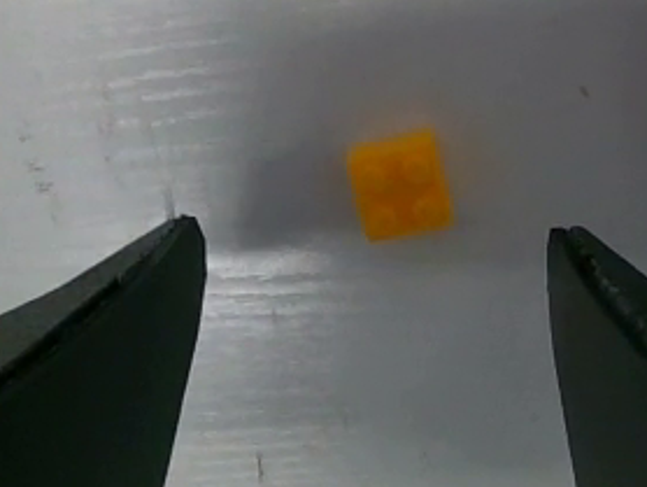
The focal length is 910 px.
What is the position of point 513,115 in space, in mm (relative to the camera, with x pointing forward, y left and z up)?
(163, -35, 23)

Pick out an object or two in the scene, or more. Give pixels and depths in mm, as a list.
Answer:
- small orange square plastic brick (401, 185): 163 mm

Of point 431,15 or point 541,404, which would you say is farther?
point 541,404

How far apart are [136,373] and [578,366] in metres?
0.059

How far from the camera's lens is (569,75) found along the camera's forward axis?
159 millimetres

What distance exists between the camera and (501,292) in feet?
0.580

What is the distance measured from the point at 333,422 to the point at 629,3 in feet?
0.331

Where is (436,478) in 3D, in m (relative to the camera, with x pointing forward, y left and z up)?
(0.194, -0.024, -0.048)

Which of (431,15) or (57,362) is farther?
(431,15)

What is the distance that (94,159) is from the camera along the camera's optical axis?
175 millimetres

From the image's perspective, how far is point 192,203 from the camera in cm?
17.6

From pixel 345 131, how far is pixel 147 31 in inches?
1.57

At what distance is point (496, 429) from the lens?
0.189 meters

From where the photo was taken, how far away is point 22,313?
0.106m

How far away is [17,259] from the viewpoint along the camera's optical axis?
0.184 m

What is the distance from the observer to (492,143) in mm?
165

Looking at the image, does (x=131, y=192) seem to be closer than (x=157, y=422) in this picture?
No
